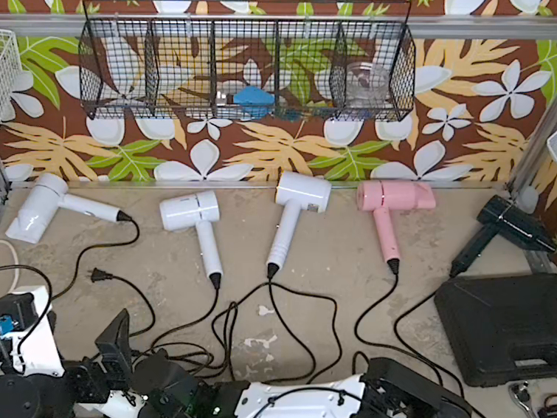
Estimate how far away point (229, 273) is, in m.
1.07
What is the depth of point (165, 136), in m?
1.19
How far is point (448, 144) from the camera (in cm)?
118.9
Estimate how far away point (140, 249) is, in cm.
112.3
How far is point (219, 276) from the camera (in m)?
1.06
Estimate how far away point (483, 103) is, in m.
1.11
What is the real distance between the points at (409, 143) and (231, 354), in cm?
61.3
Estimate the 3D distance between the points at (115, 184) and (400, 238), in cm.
66.1
